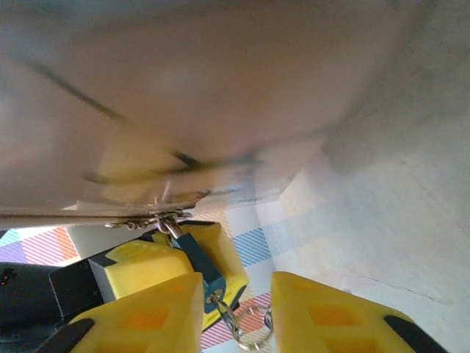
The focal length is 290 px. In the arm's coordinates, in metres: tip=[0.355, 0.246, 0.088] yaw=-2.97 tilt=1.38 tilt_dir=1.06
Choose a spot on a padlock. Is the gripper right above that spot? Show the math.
Padlock: pixel (197, 259)
Spot straight below the gripper: (454, 213)
Offset right in the image: about -0.012 m
Offset up in the image: about -0.018 m
Image right, in the arm's axes = (cos(yaw), sin(yaw)) = (cos(-2.97), sin(-2.97)) = (-0.985, -0.171)
Image up, in the arm's axes = (-sin(yaw), cos(yaw)) = (0.171, -0.985)
Move = offset right * image right + offset up * image up = -0.012 * (-0.985, -0.171) + (-0.018) * (0.171, -0.985) = (0.009, 0.020) m
Goal = tip + move = (0.355, 0.246) + (0.009, 0.020) = (0.364, 0.266) m
Distance to move = sqrt(0.009^2 + 0.020^2) = 0.022 m
Lined up (within 0.02 m)? 0.022 >= 0.02, so no
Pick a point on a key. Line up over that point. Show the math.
Key: pixel (218, 298)
Spot straight below the gripper: (454, 213)
Offset right in the image: about 0.005 m, ignoring height (the point only appears left of the landing spot because of the viewpoint)
Offset up in the image: about -0.029 m
Image right, in the arm's axes = (cos(yaw), sin(yaw)) = (cos(-2.97), sin(-2.97)) = (-0.985, -0.171)
Image up, in the arm's axes = (-sin(yaw), cos(yaw)) = (0.171, -0.985)
Move = offset right * image right + offset up * image up = 0.005 * (-0.985, -0.171) + (-0.029) * (0.171, -0.985) = (-0.010, 0.028) m
Goal = tip + move = (0.355, 0.246) + (-0.010, 0.028) = (0.345, 0.274) m
Distance to move = sqrt((-0.010)^2 + 0.028^2) = 0.030 m
Lined up before moving (within 0.02 m)? 0.030 >= 0.02, so no
